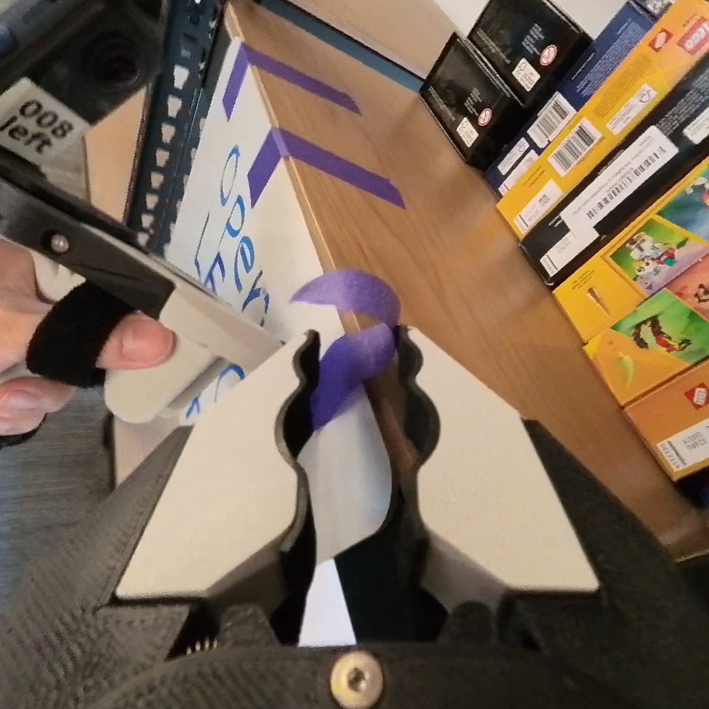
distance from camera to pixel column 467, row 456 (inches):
3.3
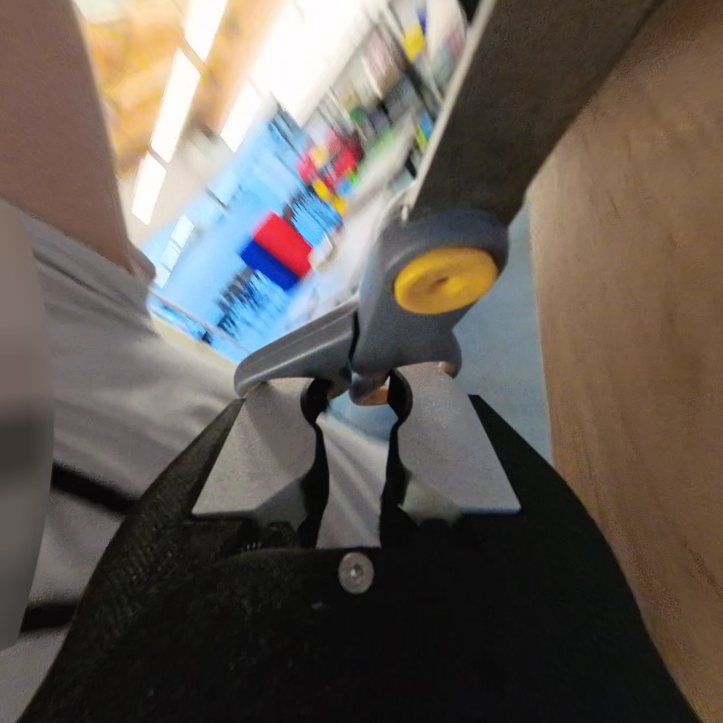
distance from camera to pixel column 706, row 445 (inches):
4.1
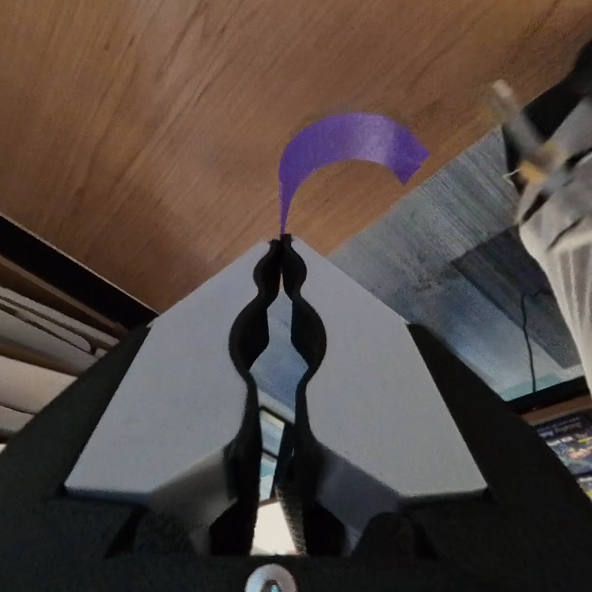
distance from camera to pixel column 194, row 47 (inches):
13.8
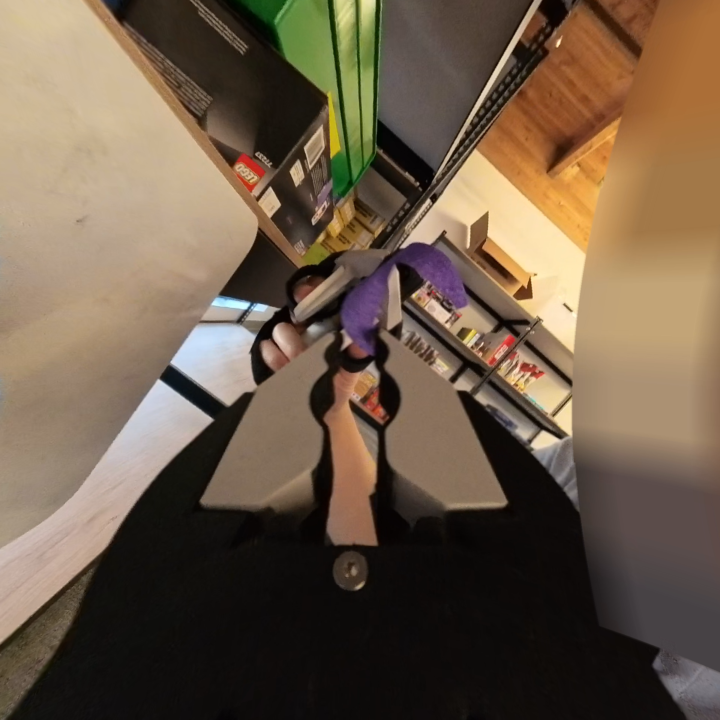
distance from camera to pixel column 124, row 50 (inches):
2.8
